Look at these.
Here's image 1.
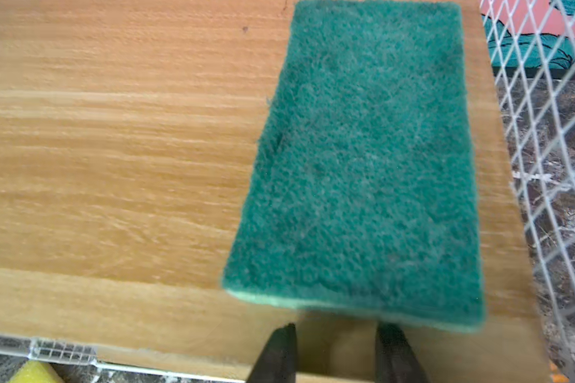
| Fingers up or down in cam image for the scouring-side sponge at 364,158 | up |
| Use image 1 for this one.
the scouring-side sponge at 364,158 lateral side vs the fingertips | right |
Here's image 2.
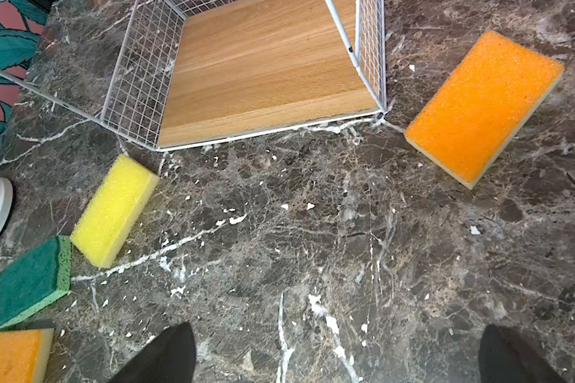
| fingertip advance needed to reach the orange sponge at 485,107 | 206 millimetres |
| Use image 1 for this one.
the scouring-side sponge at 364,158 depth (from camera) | 108 millimetres |
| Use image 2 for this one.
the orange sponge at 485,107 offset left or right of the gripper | 129 millimetres to the right |
